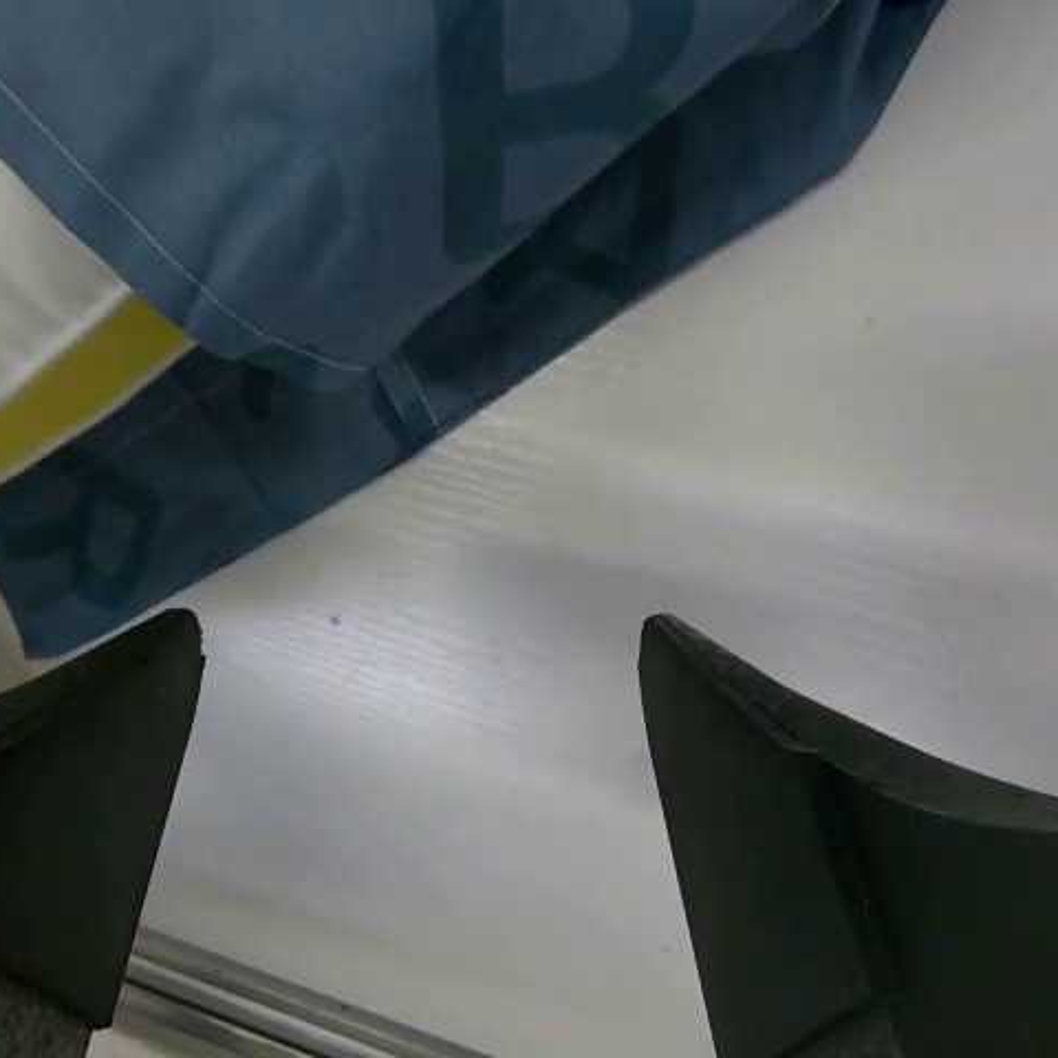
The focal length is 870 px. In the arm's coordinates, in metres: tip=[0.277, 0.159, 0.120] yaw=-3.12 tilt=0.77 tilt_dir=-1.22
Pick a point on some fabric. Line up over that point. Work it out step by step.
Fabric: pixel (285, 155)
Where the gripper would land: (539, 537)
Offset right in the image ≈ -0.017 m
Offset up in the image ≈ 0.077 m
Image right, in the arm's axes = (cos(yaw), sin(yaw)) = (cos(-3.12), sin(-3.12)) = (-1.000, -0.022)
Image up, in the arm's axes = (-sin(yaw), cos(yaw)) = (0.022, -1.000)
Move = offset right × image right + offset up × image up = -0.017 × (-1.000, -0.022) + 0.077 × (0.022, -1.000) = (0.019, -0.077) m
Target = tip + move = (0.277, 0.159) + (0.019, -0.077) = (0.296, 0.082) m
Length of the move = √(0.019² + (-0.077)²) = 0.079 m
Lined up before moving (within 0.02 m)? 0.079 ≥ 0.02, so no
